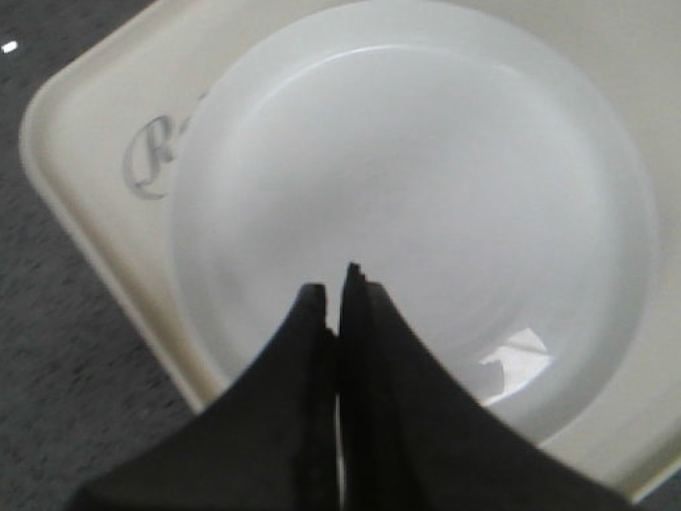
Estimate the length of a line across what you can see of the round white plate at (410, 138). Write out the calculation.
Actual size: about 18.0 cm
Edge pixels: (178, 165), (655, 251)
Size in the image = sqrt((655 - 178)^2 + (251 - 165)^2) = 485 px
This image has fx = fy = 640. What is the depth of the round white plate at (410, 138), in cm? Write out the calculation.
Depth = focal length * actual size / size in the image = 640 * 18.0 / 485 = 23.8 cm
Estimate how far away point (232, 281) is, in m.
0.255
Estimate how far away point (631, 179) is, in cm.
24.0
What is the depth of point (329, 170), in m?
0.264
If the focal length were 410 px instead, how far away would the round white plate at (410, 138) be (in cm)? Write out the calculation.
Depth = focal length * actual size / size in the image = 410 * 18.0 / 485 = 15.2 cm
